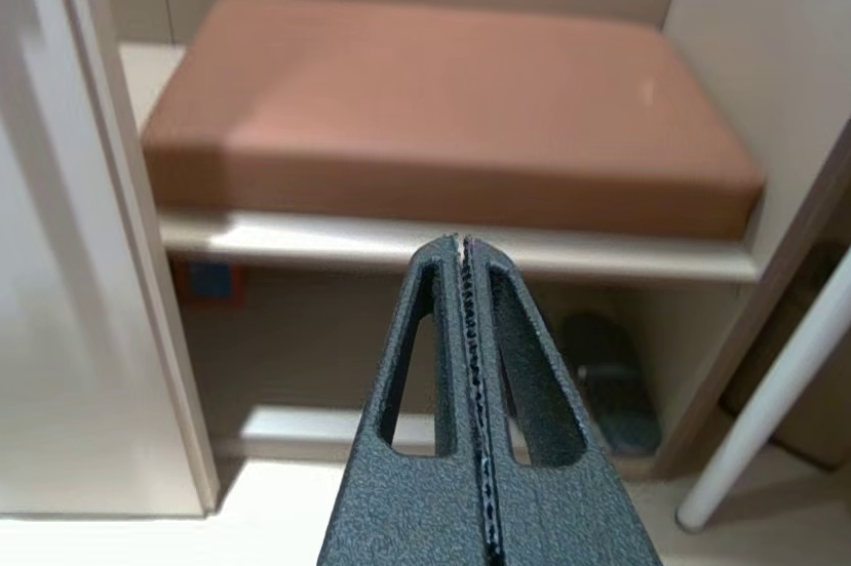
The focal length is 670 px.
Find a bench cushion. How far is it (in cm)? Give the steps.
Pixel: (348, 108)
Endpoints: (160, 98), (732, 132)
Size in the image = sqrt((732 - 160)^2 + (132 - 98)^2) = 573 px
Actual size: about 66.8 cm
Depth = focal length * actual size / size in the image = 670 * 66.8 / 573 = 78.1 cm
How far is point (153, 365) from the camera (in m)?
0.71
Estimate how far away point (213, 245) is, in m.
0.72
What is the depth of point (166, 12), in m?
1.05
